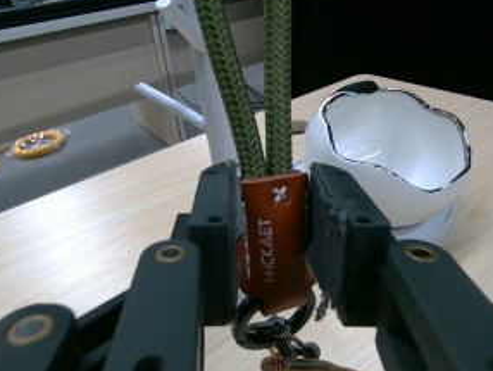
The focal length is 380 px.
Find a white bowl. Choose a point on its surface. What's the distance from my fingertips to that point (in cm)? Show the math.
Where the fingertips would meet: at (275, 192), depth: about 11.4 cm
White bowl: at (392, 138), depth: about 36.8 cm
Forward = object depth - fingertip depth = 36.8 - 11.4 = 25.4 cm
Right of the fingertips: about 13.7 cm
Down from the fingertips: about -3.6 cm
Distance = sqrt(forward^2 + right^2 + down^2) = sqrt(25.4^2 + 13.7^2 + (-3.6)^2) = 29.1 cm
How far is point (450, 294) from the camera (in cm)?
6.0
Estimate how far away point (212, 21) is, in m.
0.087
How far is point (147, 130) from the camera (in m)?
2.219
